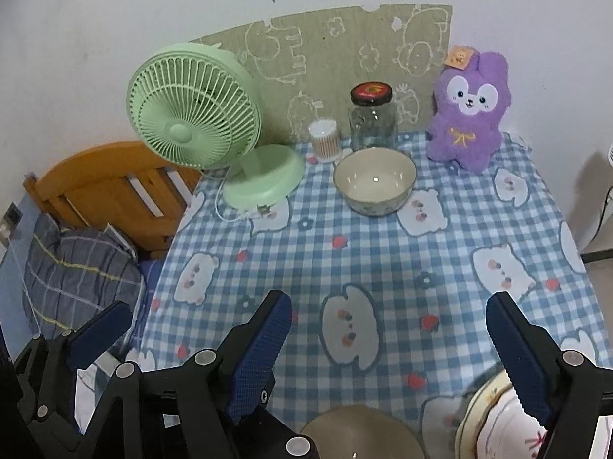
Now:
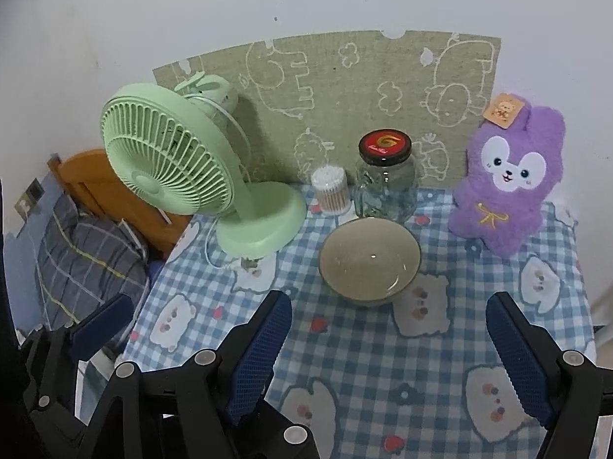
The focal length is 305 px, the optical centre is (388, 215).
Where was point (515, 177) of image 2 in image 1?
[476, 103]
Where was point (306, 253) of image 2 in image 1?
[313, 192]
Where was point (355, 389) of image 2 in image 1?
[384, 284]
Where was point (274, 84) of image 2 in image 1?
[271, 55]
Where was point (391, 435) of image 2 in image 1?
[425, 315]
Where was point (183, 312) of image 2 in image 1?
[206, 264]
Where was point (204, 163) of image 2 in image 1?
[239, 105]
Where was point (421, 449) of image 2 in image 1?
[454, 322]
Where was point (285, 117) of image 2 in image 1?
[279, 84]
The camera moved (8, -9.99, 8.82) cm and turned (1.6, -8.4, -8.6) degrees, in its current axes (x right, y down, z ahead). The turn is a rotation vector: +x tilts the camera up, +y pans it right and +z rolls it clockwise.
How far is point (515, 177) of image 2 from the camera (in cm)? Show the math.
In image 1: (476, 103)
Lens distortion: too large to triangulate
Depth ≈ 37.3 cm
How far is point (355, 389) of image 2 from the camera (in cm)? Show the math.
In image 1: (384, 284)
Lens distortion: too large to triangulate
Depth ≈ 32.5 cm
